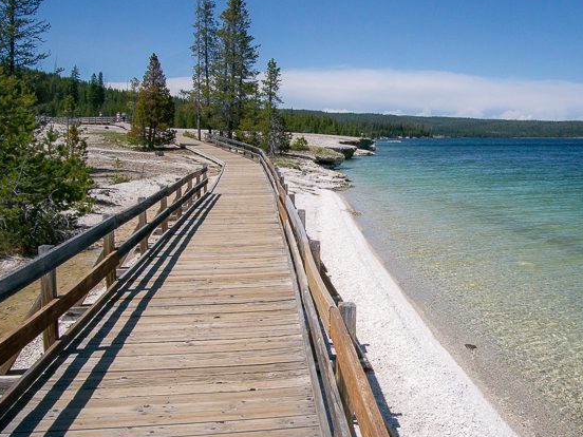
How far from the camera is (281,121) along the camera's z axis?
175 ft

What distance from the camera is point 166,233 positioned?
11.1m

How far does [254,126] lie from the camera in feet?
160

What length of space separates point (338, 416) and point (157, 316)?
3.86m

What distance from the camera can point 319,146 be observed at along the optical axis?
71202mm

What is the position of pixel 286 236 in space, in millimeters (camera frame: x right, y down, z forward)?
(-64, 361, 10362)

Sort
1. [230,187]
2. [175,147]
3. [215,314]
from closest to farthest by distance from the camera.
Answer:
[215,314] → [230,187] → [175,147]

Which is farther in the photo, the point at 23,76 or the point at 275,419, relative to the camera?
the point at 23,76

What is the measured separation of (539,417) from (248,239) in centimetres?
640

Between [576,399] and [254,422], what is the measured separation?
5.60 meters

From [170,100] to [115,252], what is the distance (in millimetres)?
35485

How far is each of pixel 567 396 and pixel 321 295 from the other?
16.7 ft

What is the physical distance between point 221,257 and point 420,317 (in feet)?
14.3

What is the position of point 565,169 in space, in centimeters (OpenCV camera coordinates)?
(3198, -570, 5668)

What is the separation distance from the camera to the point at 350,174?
4782 centimetres

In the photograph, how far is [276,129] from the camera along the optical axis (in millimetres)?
51349

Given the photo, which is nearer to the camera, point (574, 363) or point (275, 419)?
point (275, 419)

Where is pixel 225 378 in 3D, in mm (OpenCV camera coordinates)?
(-597, 1492, 4965)

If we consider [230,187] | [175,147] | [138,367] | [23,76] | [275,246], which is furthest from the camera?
[175,147]

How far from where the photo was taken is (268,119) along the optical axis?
165 ft

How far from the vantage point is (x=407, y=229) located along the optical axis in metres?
20.4

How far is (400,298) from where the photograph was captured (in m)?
11.7

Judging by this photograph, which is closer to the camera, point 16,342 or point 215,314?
point 16,342
